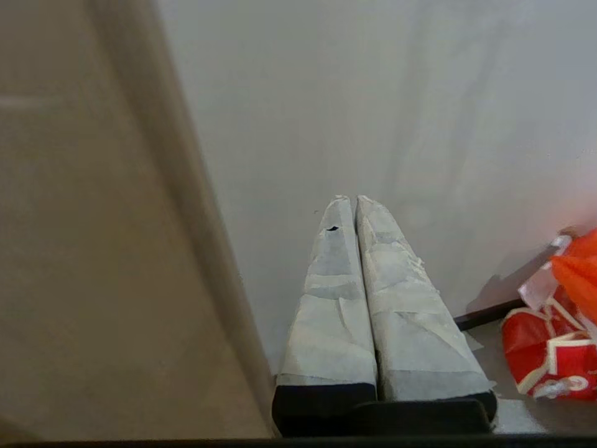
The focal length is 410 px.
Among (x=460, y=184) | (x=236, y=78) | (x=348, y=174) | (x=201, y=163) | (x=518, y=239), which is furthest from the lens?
(x=518, y=239)

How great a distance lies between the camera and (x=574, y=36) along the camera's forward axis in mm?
401

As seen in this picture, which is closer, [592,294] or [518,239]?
[592,294]

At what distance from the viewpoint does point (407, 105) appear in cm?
40.9

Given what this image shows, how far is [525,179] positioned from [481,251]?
146mm

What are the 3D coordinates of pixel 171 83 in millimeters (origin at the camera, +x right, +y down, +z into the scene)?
(-102, -114, 335)

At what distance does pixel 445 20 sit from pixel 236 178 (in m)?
0.245

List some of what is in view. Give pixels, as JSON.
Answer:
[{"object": "red-and-white paper bag", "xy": [548, 355]}]

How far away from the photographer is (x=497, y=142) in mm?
479

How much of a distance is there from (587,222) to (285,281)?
0.531 m

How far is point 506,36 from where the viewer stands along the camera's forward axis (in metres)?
0.381

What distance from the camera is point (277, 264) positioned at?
53.2 centimetres

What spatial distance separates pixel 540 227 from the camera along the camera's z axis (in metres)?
0.642

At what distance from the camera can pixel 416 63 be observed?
0.379 m

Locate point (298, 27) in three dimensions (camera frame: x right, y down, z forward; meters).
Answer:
(0.001, -0.159, 0.330)

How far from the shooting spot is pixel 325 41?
0.343 m

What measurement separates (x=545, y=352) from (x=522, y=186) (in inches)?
13.64
